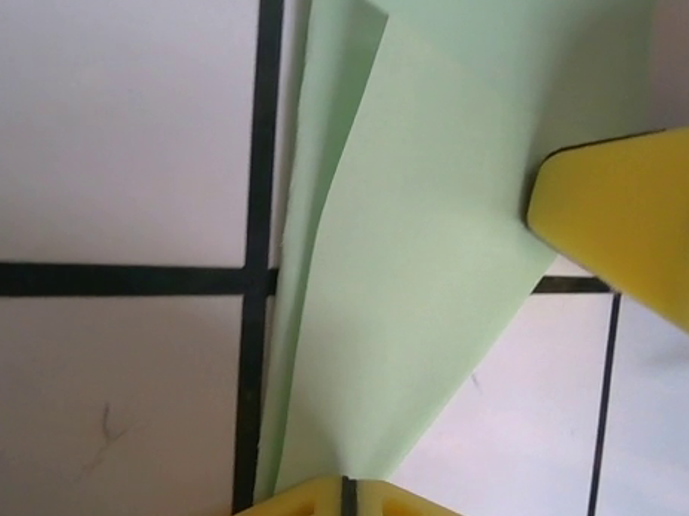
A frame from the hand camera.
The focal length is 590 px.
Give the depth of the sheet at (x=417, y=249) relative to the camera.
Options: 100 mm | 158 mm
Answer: 100 mm
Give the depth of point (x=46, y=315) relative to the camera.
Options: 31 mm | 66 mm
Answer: 66 mm
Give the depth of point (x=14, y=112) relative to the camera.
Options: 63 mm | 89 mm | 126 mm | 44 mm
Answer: 63 mm
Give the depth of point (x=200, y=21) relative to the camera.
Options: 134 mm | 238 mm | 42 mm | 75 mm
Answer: 75 mm
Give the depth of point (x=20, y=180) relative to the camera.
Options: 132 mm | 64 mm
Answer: 64 mm
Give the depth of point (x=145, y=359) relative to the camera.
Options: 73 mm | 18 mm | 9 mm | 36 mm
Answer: 73 mm
